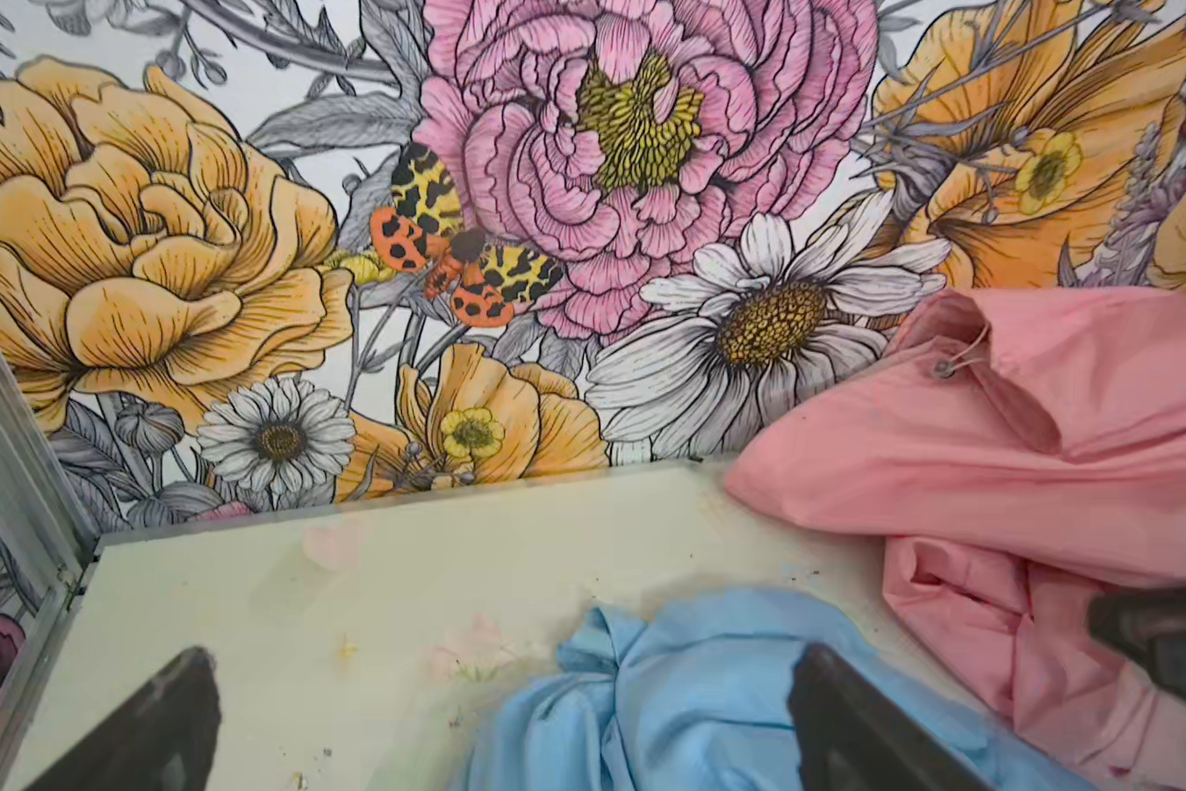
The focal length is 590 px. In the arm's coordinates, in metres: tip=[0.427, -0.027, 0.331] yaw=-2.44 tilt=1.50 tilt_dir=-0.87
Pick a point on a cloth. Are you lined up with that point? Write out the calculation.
Cloth: pixel (625, 786)
Going straight down, the gripper lands: below the picture
Offset right in the picture ≈ 0.066 m
Offset up in the picture ≈ 0.108 m
Picture right, in the arm's axes = (cos(yaw), sin(yaw)) = (cos(-2.44), sin(-2.44)) = (-0.764, -0.645)
Picture up, in the arm's axes = (-sin(yaw), cos(yaw)) = (0.645, -0.764)
Move = offset right · picture right + offset up · picture up = 0.066 · (-0.764, -0.645) + 0.108 · (0.645, -0.764) = (0.019, -0.125) m
Target = tip + move = (0.427, -0.027) + (0.019, -0.125) = (0.446, -0.152) m
Length of the move = √(0.019² + (-0.125)²) = 0.126 m
Lined up (within 0.02 m)? 0.126 ≥ 0.02, so no
